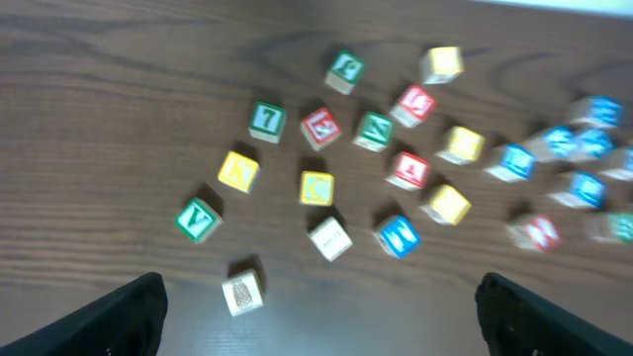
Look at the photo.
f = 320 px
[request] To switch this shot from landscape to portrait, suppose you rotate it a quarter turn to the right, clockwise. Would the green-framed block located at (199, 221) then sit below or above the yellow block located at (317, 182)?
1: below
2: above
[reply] 2
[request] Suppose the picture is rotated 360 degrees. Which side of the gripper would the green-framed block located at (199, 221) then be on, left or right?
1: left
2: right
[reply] 1
